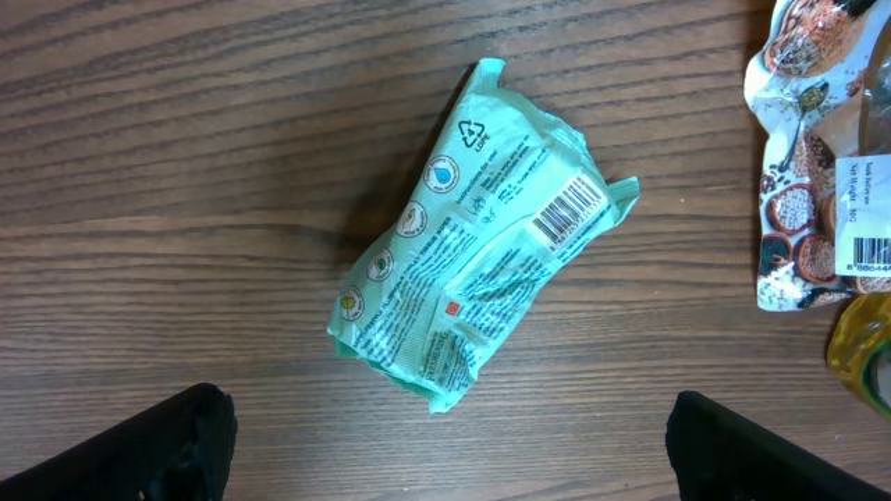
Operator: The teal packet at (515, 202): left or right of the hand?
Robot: right
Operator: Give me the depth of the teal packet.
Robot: 16.2 cm
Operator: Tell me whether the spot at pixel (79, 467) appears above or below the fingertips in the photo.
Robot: below
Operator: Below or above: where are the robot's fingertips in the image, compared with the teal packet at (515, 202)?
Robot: below
